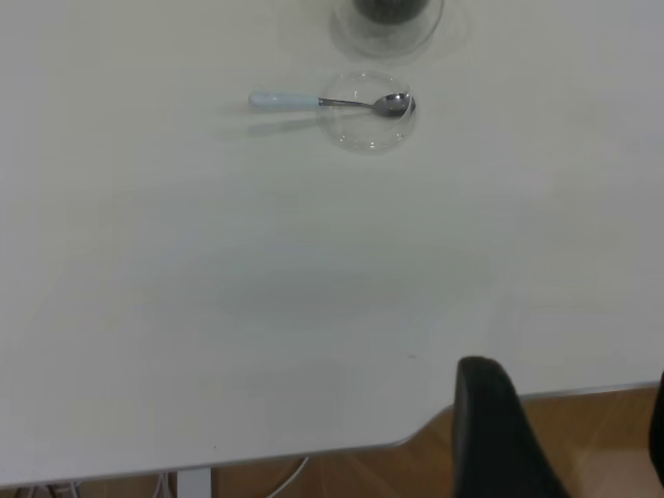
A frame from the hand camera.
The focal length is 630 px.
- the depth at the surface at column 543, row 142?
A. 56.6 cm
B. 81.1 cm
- A.
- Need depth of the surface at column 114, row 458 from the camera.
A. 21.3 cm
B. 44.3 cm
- B.
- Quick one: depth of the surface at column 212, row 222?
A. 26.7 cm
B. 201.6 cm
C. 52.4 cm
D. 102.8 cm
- C.
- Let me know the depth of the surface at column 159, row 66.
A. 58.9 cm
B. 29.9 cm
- A.
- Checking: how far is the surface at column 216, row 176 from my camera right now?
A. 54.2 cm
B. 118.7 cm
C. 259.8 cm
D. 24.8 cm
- A.
